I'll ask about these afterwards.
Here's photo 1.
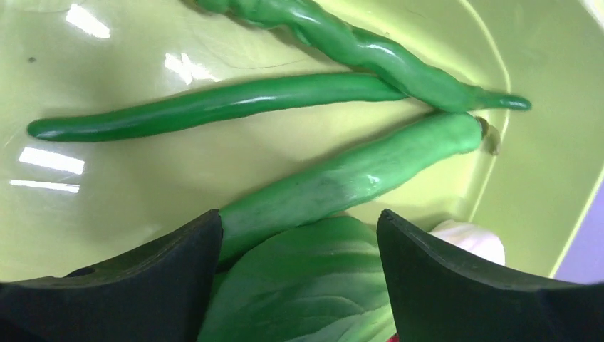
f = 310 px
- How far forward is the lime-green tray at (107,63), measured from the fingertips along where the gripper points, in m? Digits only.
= 0.034
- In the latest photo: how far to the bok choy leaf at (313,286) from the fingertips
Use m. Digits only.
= 0.036
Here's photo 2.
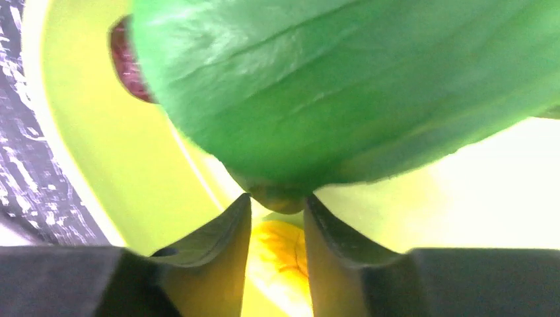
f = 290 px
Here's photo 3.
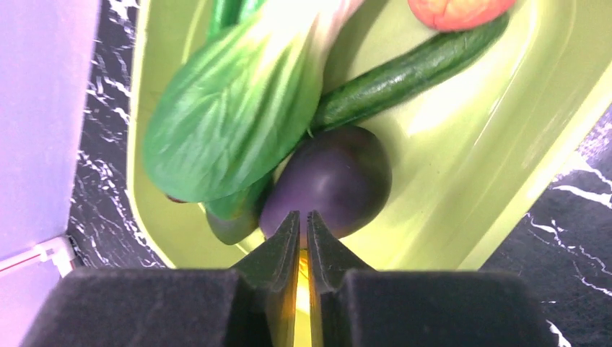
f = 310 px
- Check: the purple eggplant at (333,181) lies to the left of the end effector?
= No.
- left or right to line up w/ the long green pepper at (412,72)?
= right
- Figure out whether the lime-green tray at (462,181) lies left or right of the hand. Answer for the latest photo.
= right
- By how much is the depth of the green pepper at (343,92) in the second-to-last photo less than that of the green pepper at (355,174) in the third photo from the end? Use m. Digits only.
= 0.103
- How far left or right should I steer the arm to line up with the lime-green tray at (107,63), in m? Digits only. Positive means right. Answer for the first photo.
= -0.077
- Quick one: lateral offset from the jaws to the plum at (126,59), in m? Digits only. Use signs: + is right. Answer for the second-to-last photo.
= -0.070
